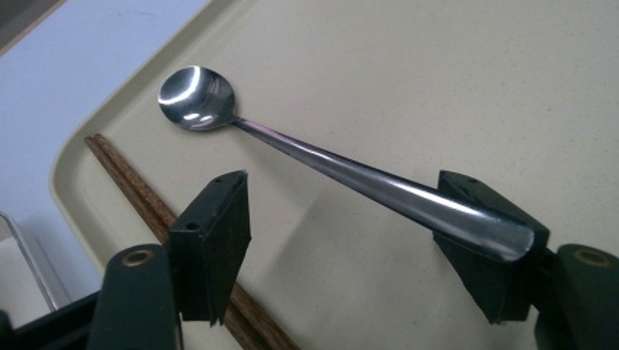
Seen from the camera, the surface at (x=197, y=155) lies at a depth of 16 cm.
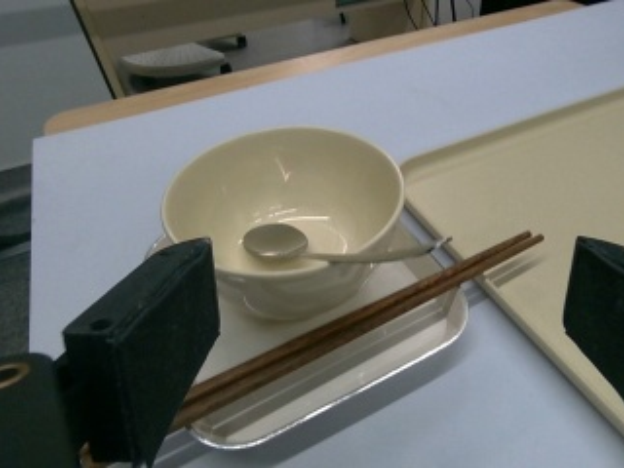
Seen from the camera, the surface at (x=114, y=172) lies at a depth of 36 cm.
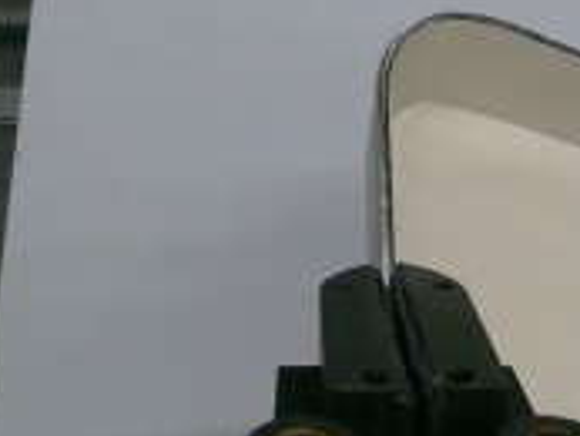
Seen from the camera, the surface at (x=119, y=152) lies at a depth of 28 cm.
